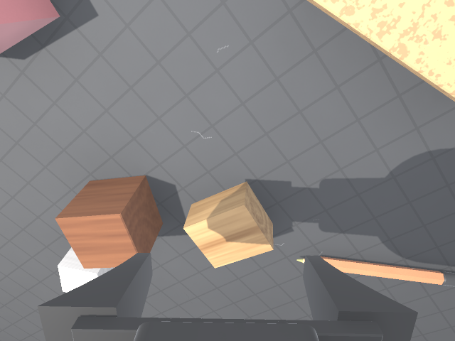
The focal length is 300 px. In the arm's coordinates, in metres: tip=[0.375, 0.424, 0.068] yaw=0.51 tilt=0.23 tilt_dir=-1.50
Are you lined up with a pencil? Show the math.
Pencil: at (391, 271)
Where the gripper would land: (235, 211)
Offset right in the picture ≈ 0.110 m
Offset up in the picture ≈ -0.057 m
Picture right, in the arm's axes = (cos(yaw), sin(yaw)) = (cos(0.51), sin(0.51)) = (0.873, 0.488)
Picture up, in the arm's axes = (-sin(yaw), cos(yaw)) = (-0.488, 0.873)
Move = offset right × picture right + offset up × picture up = 0.110 × (0.873, 0.488) + (-0.057) × (-0.488, 0.873) = (0.124, 0.004) m
Goal = tip + move = (0.375, 0.424) + (0.124, 0.004) = (0.499, 0.428) m
Distance to move = √(0.124² + 0.004²) = 0.124 m
Lined up (within 0.02 m)? 0.124 ≥ 0.02, so no
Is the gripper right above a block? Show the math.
Block: at (229, 226)
Where the gripper would land: (235, 211)
Offset right in the picture ≈ -0.003 m
Offset up in the picture ≈ -0.011 m
Picture right, in the arm's axes = (cos(yaw), sin(yaw)) = (cos(0.51), sin(0.51)) = (0.873, 0.488)
Picture up, in the arm's axes = (-sin(yaw), cos(yaw)) = (-0.488, 0.873)
Move = offset right × picture right + offset up × picture up = -0.003 × (0.873, 0.488) + (-0.011) × (-0.488, 0.873) = (0.003, -0.011) m
Goal = tip + move = (0.375, 0.424) + (0.003, -0.011) = (0.378, 0.413) m
Distance to move = √(0.003² + (-0.011)²) = 0.011 m
Lined up (within 0.02 m)? 0.011 < 0.02, so yes
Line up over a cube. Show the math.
Cube: at (111, 221)
Where the gripper would land: (235, 211)
Offset right in the picture ≈ -0.069 m
Offset up in the picture ≈ 0.000 m
Picture right, in the arm's axes = (cos(yaw), sin(yaw)) = (cos(0.51), sin(0.51)) = (0.873, 0.488)
Picture up, in the arm's axes = (-sin(yaw), cos(yaw)) = (-0.488, 0.873)
Move = offset right × picture right + offset up × picture up = -0.069 × (0.873, 0.488) + 0.000 × (-0.488, 0.873) = (-0.060, -0.034) m
Goal = tip + move = (0.375, 0.424) + (-0.060, -0.034) = (0.315, 0.390) m
Distance to move = √((-0.060)² + (-0.034)²) = 0.069 m
Lined up before the move (within 0.02 m)? 0.069 ≥ 0.02, so no
